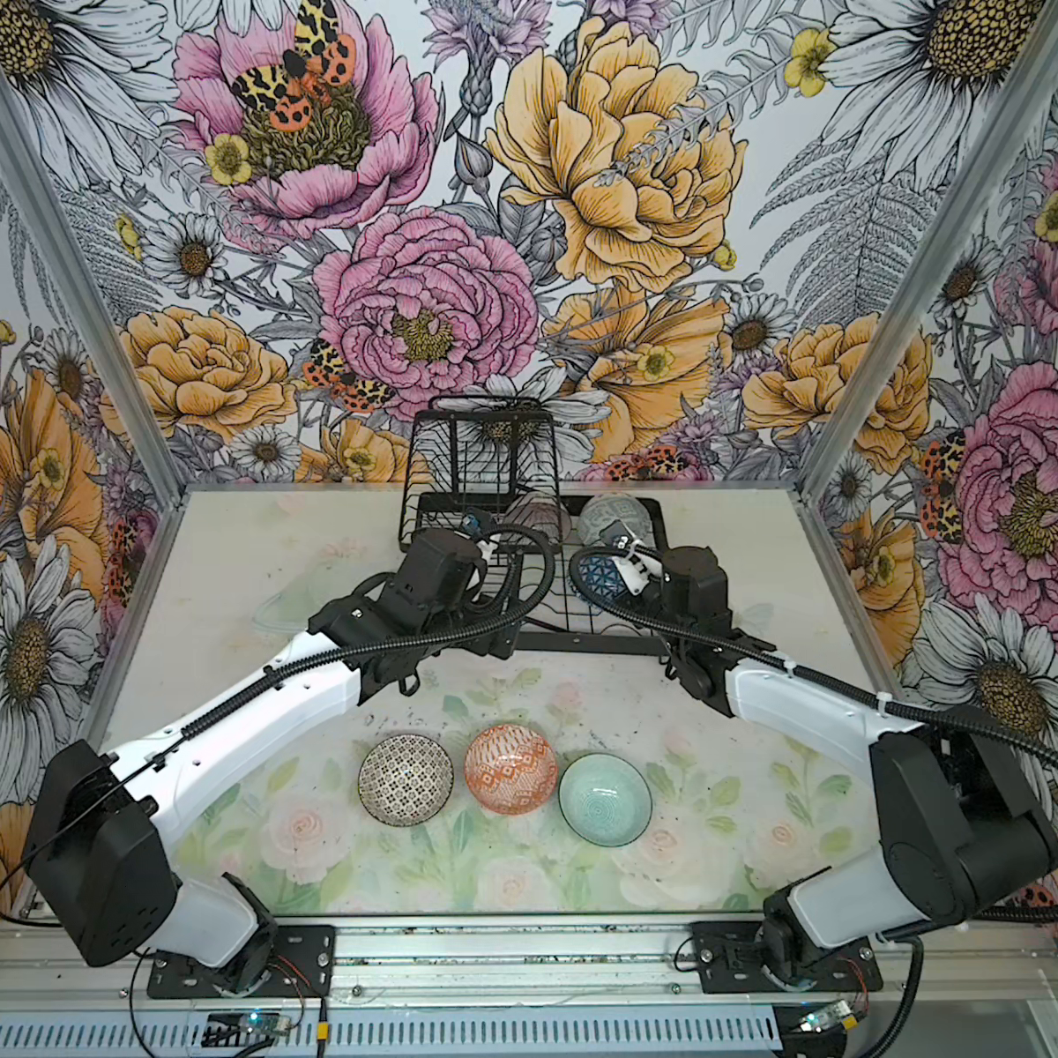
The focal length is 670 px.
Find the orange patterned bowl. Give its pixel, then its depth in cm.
(510, 769), 89.2 cm
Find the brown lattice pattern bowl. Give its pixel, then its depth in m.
(406, 779), 0.879 m
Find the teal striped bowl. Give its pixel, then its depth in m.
(605, 799), 0.865 m
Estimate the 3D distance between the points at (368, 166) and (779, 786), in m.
0.976
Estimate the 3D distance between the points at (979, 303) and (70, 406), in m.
1.249
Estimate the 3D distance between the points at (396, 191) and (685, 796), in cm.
88.1
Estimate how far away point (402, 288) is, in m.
0.982
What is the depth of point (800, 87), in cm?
79.6
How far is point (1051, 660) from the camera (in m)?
0.775
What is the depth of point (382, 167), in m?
0.864
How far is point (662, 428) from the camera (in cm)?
118.7
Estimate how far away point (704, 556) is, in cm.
71.1
